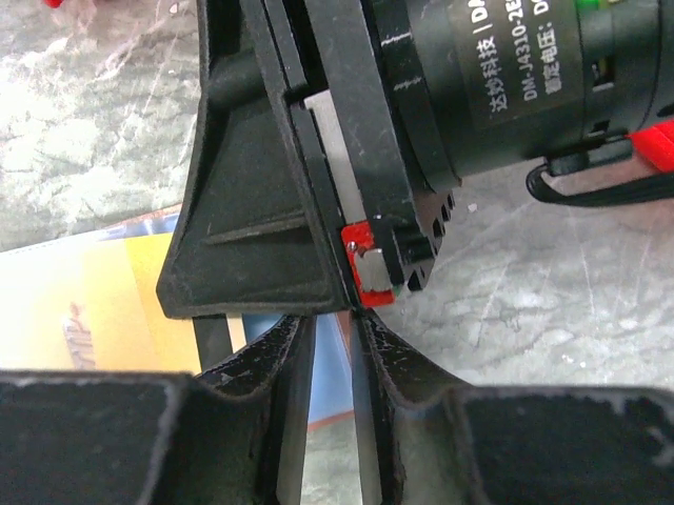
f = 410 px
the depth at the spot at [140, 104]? 16.2 cm
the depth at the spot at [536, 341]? 19.4 cm
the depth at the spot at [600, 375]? 20.1 cm
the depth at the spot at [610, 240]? 19.8 cm
